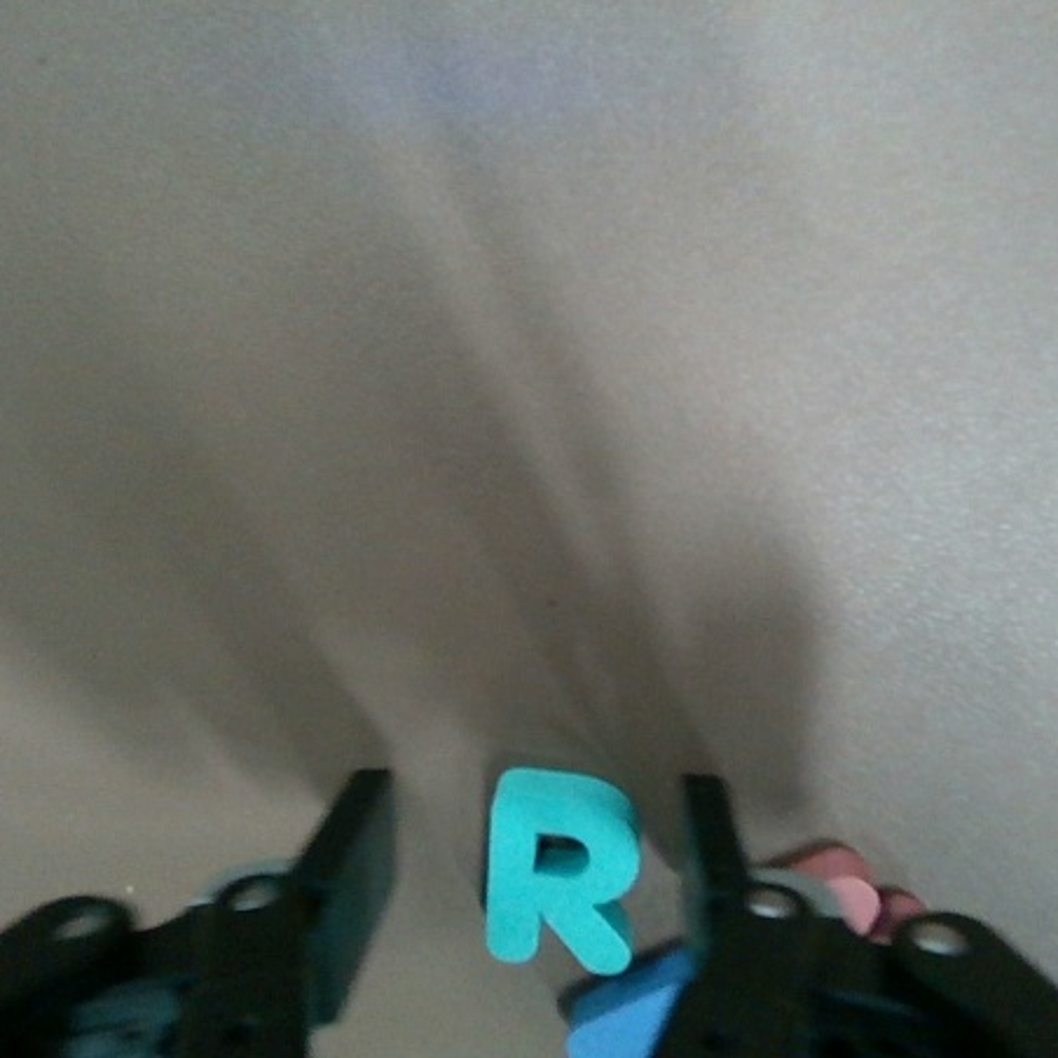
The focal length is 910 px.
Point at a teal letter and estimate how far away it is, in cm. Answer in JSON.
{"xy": [565, 836], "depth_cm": 15.7}
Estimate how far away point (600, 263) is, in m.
0.132
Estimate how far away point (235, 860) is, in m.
0.165
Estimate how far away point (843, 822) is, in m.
0.152
